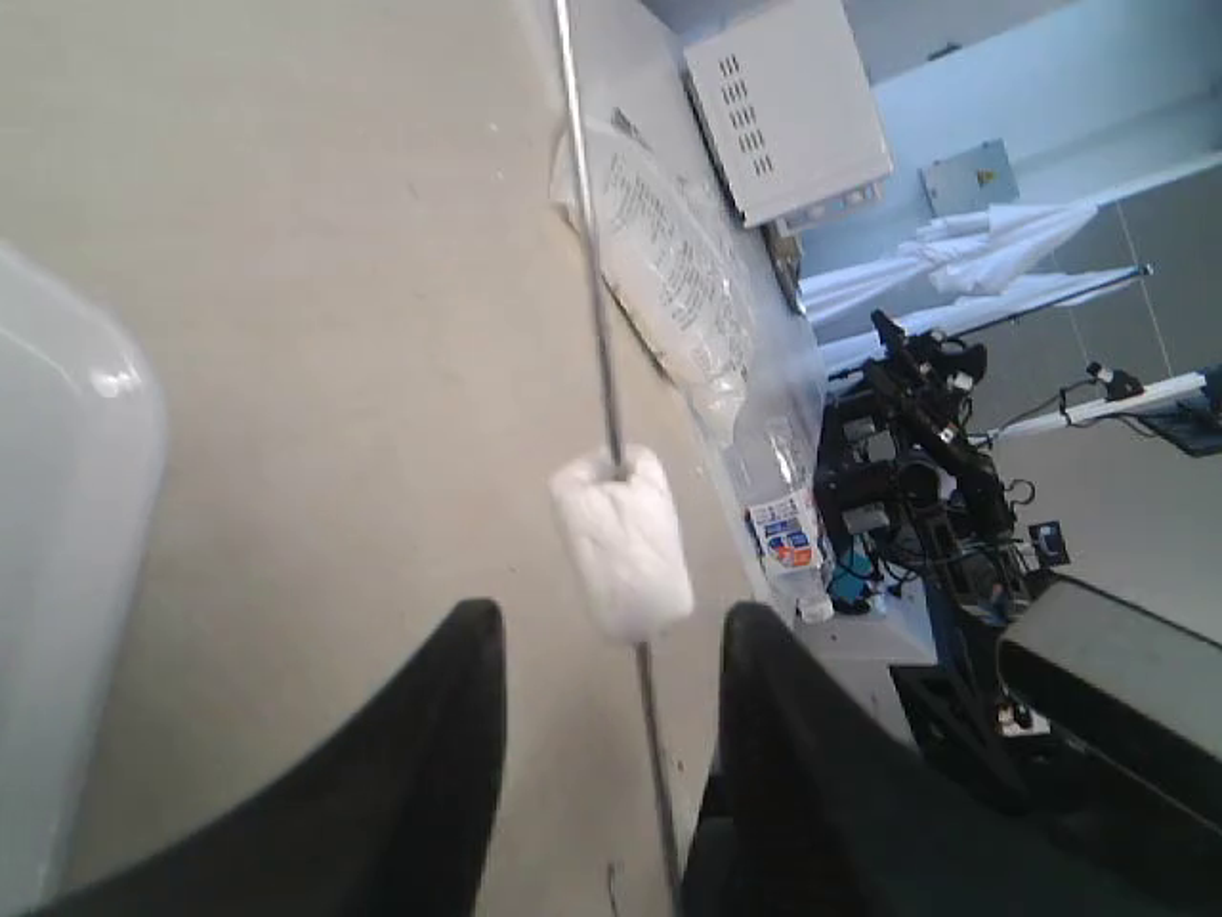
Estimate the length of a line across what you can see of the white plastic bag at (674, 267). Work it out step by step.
Real size ≈ 23.4 cm
Edge pixels: (586, 135), (746, 375)
Size in pixels = √((746 − 586)² + (375 − 135)²) = 288 px
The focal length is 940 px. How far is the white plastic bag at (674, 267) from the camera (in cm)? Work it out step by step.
Distance = focal length × real size ÷ size in pixels = 940 × 23.4 ÷ 288 = 76.4 cm
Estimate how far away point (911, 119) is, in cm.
494.9
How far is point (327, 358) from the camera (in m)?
0.349
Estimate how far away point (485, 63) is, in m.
0.635
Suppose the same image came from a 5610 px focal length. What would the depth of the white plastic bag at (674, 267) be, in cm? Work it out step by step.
Distance = focal length × real size ÷ size in pixels = 5610 × 23.4 ÷ 288 = 455.8 cm
